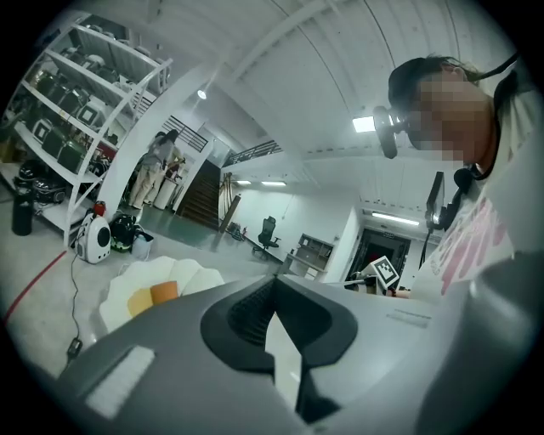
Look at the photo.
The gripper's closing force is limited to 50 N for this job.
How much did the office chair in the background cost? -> Can't tell from the photo.
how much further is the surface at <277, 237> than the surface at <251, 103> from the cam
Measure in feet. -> 7.0 feet
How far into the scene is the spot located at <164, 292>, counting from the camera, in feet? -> 2.0 feet
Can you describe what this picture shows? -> It is a wide fisheye view of a large indoor workspace with a loaded white shelving rack on the left, people in the background, and a person wearing a dark cap close by on the right.
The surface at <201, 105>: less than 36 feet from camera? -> yes
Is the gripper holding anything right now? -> No, the gripper doesn't appear to be holding anything.
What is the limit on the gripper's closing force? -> The closing force is limited to 50 N.
